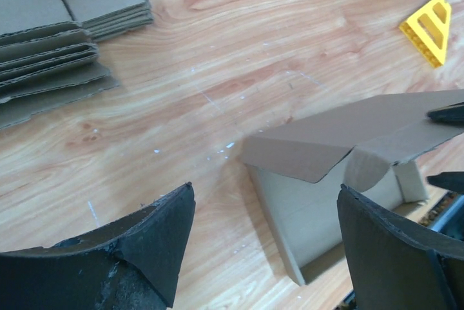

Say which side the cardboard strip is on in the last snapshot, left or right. left
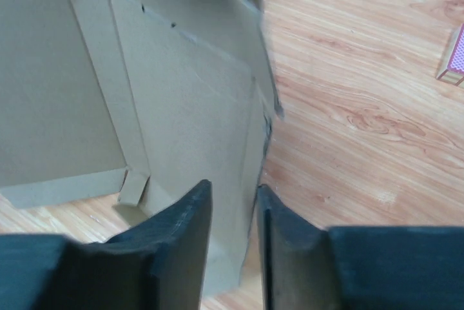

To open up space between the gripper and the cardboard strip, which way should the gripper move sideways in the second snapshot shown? right
